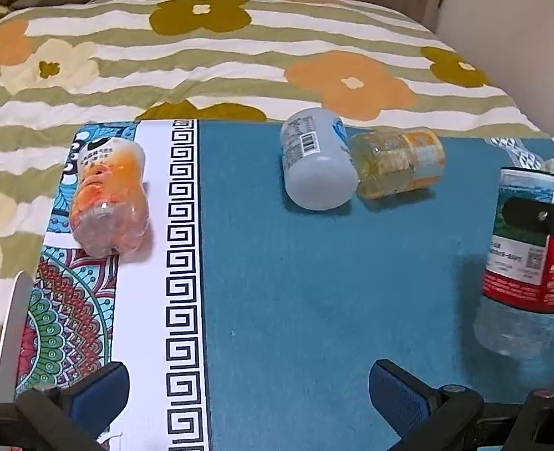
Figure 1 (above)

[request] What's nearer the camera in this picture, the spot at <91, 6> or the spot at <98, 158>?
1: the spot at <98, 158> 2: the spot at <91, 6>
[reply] 1
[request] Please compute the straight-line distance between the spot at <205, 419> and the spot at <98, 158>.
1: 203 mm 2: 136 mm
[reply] 1
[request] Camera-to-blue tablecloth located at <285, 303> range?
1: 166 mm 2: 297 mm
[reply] 2
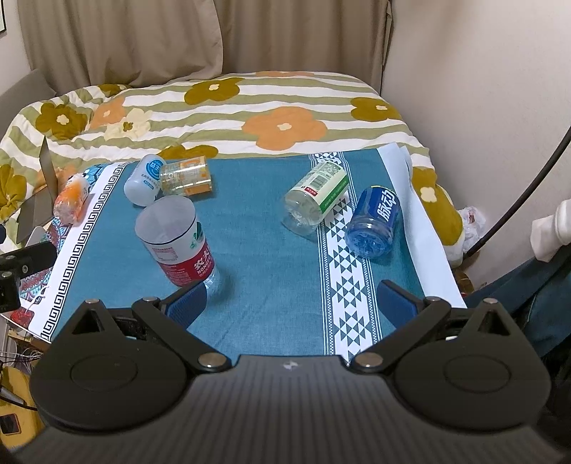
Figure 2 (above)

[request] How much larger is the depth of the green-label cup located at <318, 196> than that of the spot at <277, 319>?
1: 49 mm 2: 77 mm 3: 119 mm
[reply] 1
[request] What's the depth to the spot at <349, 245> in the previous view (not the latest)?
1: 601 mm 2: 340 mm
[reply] 2
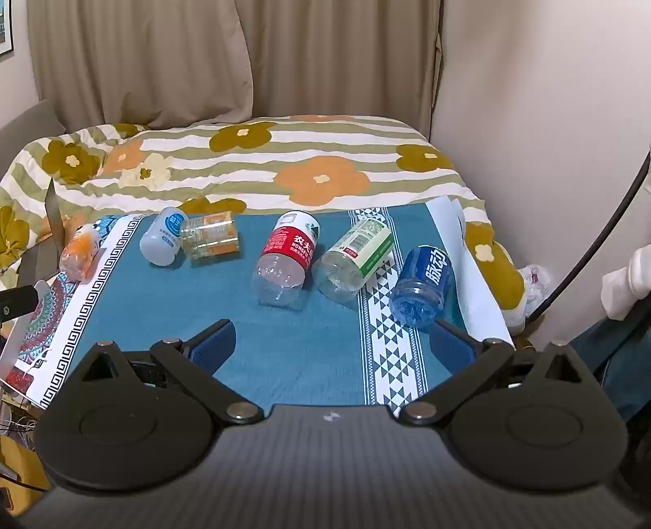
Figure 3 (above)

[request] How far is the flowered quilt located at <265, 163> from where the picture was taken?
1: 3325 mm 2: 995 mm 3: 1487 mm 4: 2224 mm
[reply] 2
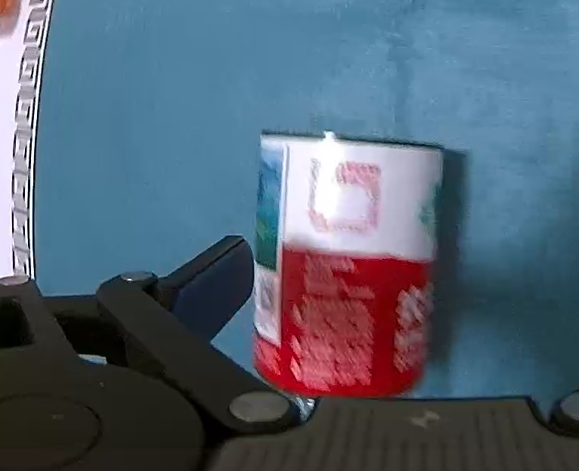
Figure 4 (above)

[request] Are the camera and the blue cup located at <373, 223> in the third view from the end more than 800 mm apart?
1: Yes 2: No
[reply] 2
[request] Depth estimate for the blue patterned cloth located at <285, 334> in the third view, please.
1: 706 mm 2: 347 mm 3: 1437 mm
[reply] 2
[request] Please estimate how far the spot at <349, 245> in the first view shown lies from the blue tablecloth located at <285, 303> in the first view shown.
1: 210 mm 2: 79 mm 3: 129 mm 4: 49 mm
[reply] 2
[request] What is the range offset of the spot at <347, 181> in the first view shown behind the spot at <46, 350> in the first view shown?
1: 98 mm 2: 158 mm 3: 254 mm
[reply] 1
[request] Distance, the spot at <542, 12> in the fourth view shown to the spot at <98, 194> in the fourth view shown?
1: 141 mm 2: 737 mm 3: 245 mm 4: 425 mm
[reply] 3
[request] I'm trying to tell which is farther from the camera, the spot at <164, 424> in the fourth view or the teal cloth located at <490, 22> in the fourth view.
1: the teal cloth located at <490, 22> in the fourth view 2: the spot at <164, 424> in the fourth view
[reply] 1
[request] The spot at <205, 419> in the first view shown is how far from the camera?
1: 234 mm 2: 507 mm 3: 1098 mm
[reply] 1
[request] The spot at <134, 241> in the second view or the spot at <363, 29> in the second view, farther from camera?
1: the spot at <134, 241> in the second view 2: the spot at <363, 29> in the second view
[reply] 2
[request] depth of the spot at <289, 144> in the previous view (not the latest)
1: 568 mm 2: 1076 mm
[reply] 2
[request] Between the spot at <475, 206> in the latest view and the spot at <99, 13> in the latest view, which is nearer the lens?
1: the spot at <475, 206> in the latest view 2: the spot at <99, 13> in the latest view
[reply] 1
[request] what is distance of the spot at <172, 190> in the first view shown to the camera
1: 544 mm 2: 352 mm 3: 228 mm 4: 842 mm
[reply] 2
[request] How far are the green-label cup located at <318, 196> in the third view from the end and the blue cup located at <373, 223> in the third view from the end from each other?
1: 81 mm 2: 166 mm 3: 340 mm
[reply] 1
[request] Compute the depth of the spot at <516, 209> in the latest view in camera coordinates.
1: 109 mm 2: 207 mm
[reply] 2
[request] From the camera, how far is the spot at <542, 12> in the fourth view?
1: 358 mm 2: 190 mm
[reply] 2
